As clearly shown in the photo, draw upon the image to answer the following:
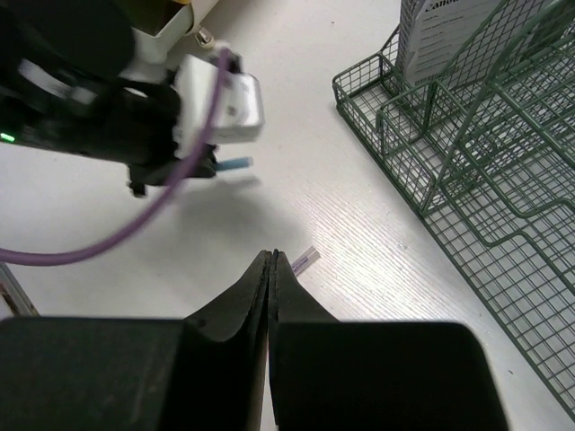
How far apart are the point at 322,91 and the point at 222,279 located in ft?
0.866

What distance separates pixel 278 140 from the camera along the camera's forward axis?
0.434 meters

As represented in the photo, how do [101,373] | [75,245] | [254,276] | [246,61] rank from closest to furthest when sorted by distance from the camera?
[101,373] → [254,276] → [75,245] → [246,61]

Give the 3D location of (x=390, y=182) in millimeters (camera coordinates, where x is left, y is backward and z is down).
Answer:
(-113, -388, -42)

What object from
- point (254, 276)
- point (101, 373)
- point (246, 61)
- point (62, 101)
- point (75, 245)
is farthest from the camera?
point (246, 61)

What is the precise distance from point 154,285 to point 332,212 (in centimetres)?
21.9

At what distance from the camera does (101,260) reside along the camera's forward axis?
0.427 metres

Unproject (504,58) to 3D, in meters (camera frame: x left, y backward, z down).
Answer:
(-0.101, -0.162, -0.075)

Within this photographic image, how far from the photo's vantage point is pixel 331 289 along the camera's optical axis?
1.185ft

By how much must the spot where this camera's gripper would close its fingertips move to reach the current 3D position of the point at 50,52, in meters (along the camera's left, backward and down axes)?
(0.105, -0.014, -0.096)

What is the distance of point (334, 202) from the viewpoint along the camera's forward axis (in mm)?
393

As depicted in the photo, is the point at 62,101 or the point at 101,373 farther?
the point at 62,101

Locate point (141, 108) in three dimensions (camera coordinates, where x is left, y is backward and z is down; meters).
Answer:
(0.107, -0.256, -0.083)

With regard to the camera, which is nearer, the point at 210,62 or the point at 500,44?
the point at 210,62

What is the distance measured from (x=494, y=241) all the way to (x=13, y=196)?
2.000 feet

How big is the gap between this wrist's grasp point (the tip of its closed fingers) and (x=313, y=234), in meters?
0.238

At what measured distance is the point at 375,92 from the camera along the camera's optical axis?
0.428 meters

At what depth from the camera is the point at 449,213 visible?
14.22 inches

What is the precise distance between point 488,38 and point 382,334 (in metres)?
0.404

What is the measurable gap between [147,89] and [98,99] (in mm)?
74

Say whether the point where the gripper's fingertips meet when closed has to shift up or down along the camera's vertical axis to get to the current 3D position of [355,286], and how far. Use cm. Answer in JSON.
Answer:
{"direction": "down", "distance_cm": 5.1}

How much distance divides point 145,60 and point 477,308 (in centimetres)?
53.6

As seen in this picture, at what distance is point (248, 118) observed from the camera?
23.2cm

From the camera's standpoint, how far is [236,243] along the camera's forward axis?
15.69 inches

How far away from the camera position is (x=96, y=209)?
0.453m

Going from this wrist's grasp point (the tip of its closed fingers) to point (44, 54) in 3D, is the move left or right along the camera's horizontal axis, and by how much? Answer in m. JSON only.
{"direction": "left", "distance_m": 0.109}

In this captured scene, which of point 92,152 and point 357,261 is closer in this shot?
point 92,152
